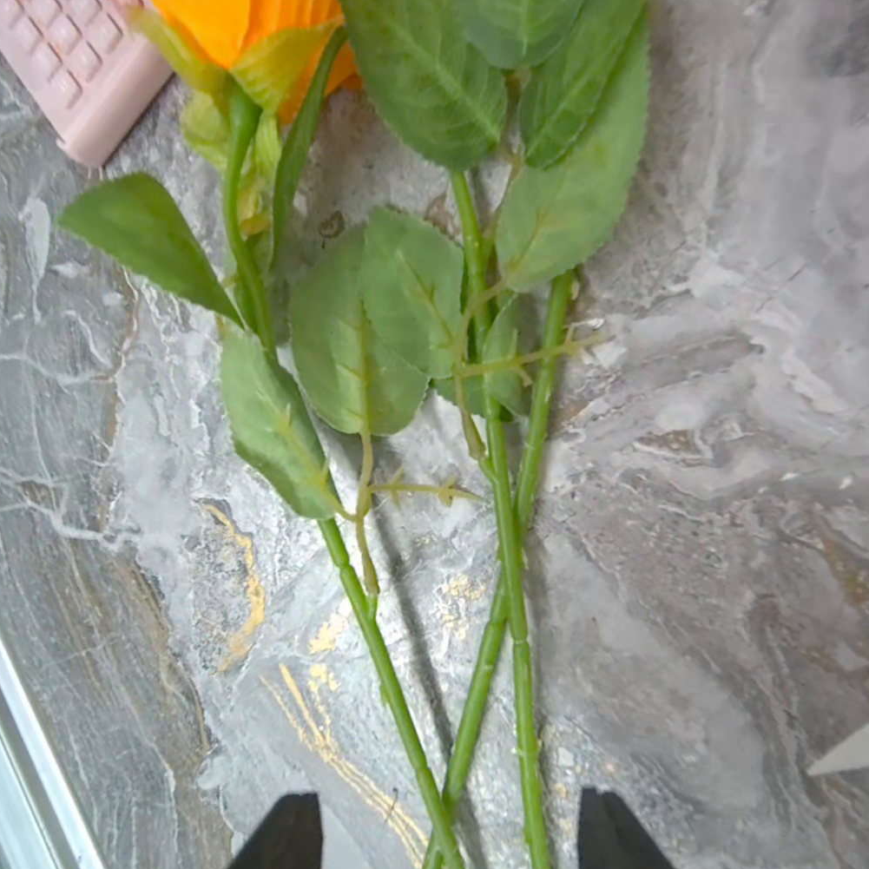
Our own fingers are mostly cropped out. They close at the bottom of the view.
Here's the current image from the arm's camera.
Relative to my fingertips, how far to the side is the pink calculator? 0.118 m left
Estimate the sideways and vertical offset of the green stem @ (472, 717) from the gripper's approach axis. 0.004 m right; 0.038 m down
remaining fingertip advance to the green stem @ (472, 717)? 0.057 m
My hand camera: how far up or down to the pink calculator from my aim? 0.117 m up
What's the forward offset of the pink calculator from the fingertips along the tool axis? 0.159 m
